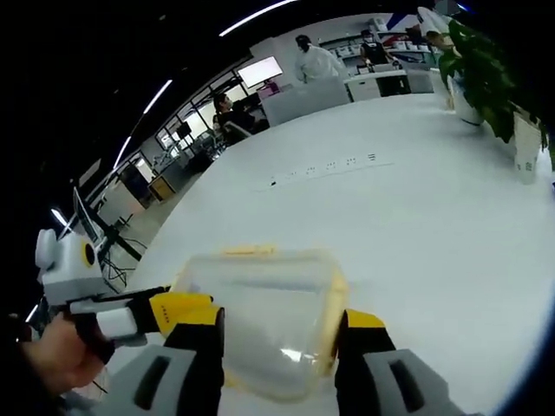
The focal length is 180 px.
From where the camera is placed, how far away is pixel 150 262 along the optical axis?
43.7cm

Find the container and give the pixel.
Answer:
(264, 303)

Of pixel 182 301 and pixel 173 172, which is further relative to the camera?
pixel 173 172

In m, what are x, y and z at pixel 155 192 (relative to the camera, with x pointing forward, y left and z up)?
(4.191, 3.402, 0.791)

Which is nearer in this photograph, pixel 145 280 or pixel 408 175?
pixel 408 175

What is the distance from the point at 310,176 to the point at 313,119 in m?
0.49

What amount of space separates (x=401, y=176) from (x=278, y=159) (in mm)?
338

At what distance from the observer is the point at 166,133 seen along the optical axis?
4.40 m

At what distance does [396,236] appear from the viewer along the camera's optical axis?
17.8 cm

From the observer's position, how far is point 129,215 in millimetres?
4182

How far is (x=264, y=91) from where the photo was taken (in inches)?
90.76

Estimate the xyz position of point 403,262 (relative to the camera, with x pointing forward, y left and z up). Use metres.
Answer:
(0.154, -0.130, -0.043)

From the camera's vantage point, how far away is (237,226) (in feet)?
1.12

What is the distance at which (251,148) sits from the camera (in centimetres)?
73.2

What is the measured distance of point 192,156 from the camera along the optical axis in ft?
14.42

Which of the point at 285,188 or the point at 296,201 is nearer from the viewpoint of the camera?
the point at 296,201

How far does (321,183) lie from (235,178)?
0.31m

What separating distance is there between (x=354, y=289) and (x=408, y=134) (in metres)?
0.37
